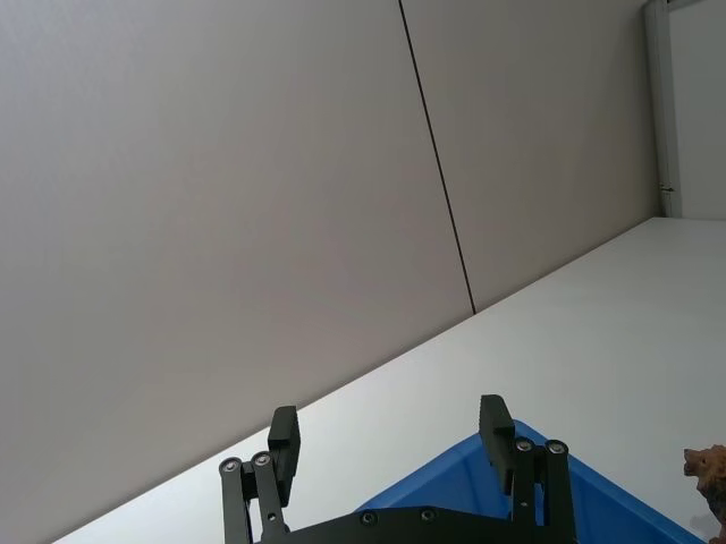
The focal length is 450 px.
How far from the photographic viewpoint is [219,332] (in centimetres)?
49.9

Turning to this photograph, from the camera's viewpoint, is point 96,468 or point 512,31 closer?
point 96,468

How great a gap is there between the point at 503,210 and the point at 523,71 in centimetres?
19.4

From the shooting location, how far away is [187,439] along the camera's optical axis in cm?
50.0

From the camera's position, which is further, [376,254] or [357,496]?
[376,254]

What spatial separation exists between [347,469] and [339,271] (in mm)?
226

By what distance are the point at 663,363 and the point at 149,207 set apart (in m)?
0.545

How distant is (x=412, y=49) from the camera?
0.550 metres

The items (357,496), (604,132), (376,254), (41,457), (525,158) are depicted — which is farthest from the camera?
(604,132)

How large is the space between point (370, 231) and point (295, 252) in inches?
3.93

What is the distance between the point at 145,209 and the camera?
448mm

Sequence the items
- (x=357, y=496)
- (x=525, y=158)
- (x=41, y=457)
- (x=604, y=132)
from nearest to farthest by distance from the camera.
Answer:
(x=357, y=496) < (x=41, y=457) < (x=525, y=158) < (x=604, y=132)

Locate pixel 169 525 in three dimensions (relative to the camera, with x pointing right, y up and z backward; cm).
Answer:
(-18.8, -25.1, -42.6)

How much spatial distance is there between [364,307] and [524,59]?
410 mm

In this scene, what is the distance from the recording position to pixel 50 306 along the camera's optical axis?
0.418 m

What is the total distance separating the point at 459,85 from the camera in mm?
585

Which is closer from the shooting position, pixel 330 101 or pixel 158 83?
pixel 158 83

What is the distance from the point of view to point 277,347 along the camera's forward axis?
1.749ft

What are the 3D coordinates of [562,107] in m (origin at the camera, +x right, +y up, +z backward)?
(0.294, 0.236, -0.662)

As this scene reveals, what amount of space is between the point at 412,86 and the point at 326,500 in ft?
1.555

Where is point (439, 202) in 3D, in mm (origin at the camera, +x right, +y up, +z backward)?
(100, 85, -601)

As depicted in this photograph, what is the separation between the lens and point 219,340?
1.642 ft

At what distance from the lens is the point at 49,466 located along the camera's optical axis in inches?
17.21
